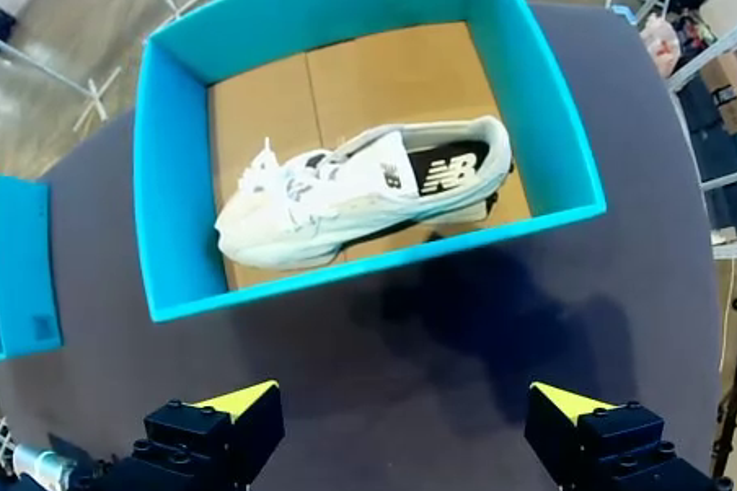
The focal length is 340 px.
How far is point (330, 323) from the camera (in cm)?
36.3
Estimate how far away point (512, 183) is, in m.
0.36
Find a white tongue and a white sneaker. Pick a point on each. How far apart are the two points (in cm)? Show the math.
White tongue: pixel (380, 168), depth ≈ 25.6 cm
White sneaker: pixel (294, 212), depth ≈ 27.3 cm
Offset in the image plane ≈ 7.9 cm
Depth offset = 27.3 − 25.6 = 1.7 cm
Distance = √(offset in the image plane² + depth offset²) = √(7.9² + 1.7²) = 8.1 cm
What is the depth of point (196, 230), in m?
0.31
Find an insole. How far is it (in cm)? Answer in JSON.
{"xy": [445, 165], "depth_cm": 32.2}
